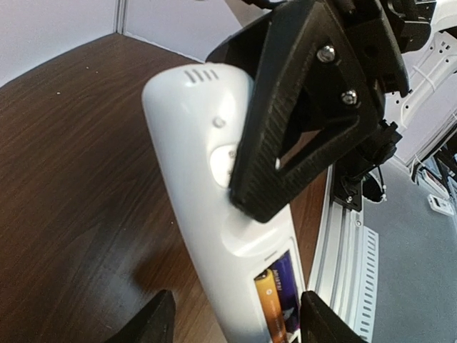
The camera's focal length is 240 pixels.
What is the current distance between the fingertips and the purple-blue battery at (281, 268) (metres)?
0.026 meters.

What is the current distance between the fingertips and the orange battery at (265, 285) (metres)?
0.022 meters.

